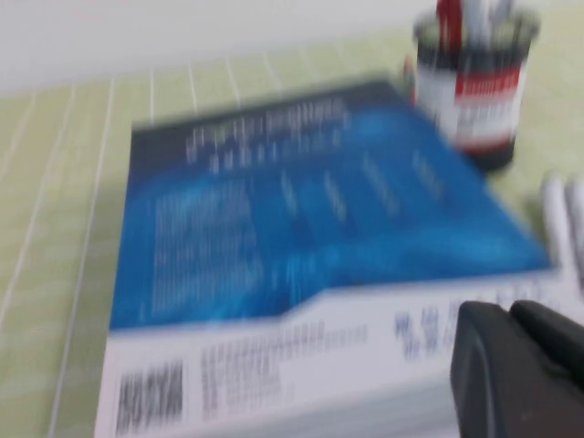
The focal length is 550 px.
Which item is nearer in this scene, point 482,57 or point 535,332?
point 535,332

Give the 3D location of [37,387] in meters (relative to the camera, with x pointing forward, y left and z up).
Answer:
(0.317, 0.141, -0.091)

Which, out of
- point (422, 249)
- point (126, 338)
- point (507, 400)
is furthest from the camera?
point (422, 249)

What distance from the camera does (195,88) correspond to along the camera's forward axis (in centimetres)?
65.9

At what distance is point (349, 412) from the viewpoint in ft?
0.738

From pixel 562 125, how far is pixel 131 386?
43.0 cm

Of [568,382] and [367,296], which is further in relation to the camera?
[367,296]

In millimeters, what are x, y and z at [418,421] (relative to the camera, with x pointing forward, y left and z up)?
(236, -56, -82)

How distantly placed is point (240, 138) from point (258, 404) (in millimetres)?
227

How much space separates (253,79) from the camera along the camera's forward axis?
2.171 feet

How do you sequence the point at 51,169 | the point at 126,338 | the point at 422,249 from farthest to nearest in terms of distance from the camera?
the point at 51,169 → the point at 422,249 → the point at 126,338

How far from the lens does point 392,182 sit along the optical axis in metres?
0.332

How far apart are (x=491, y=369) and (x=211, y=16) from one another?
0.681 m

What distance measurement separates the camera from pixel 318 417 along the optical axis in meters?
0.223

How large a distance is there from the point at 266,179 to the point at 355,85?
0.140 meters

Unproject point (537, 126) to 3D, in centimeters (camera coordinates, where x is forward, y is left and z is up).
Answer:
(49.5, -22.2, 8.9)

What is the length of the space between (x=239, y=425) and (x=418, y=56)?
0.309 m

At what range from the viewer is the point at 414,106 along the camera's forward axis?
40.7cm

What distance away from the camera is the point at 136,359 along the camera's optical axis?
9.75 inches

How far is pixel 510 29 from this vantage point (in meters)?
0.417

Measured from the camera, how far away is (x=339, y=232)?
30.2cm

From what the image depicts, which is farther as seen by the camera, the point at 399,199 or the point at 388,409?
the point at 399,199

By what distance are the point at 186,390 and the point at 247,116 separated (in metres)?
0.249
